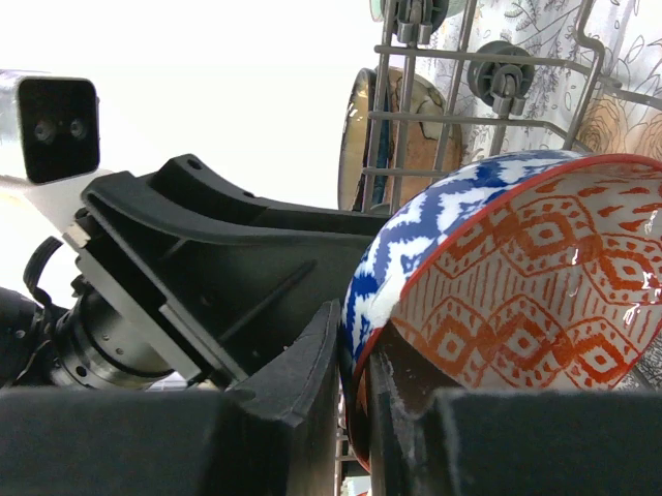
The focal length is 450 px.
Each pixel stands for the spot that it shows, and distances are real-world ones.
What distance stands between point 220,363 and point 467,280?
100 mm

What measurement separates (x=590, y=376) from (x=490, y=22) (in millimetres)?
244

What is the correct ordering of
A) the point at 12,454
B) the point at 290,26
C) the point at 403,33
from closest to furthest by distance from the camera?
the point at 12,454
the point at 403,33
the point at 290,26

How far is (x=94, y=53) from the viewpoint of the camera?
0.559m

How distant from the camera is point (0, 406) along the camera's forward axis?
35 millimetres

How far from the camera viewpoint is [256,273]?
176 millimetres

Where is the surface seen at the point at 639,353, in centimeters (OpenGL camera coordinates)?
(11.1, -3.8, -15.4)

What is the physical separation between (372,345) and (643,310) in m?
0.112

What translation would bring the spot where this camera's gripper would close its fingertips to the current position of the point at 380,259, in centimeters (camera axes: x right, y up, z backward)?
(0.4, 1.7, 4.1)

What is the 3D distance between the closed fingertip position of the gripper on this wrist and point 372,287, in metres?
0.044

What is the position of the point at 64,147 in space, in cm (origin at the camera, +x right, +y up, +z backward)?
(-11.7, 4.4, -20.2)

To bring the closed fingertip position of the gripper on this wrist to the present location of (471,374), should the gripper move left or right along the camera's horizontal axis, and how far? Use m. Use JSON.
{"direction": "right", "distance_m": 0.044}

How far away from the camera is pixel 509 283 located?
0.160 meters

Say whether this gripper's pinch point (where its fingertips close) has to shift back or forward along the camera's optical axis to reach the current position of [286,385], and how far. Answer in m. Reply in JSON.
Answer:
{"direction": "back", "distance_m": 0.071}

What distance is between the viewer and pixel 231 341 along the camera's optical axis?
179mm

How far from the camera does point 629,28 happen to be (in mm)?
171

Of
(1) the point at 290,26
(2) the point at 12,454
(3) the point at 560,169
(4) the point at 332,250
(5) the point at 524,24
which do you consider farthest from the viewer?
(1) the point at 290,26

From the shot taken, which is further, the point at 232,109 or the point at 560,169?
the point at 232,109

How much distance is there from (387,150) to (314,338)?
22.9 centimetres

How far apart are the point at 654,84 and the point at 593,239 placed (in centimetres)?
6.6

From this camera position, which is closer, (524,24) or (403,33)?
(403,33)

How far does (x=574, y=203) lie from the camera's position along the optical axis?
13.8 centimetres

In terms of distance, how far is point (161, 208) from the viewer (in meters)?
0.175

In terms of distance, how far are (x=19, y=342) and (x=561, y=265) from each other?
23.3 cm

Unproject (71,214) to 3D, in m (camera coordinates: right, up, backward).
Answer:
(-0.106, 0.014, -0.189)

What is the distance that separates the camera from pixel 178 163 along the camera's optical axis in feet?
0.704
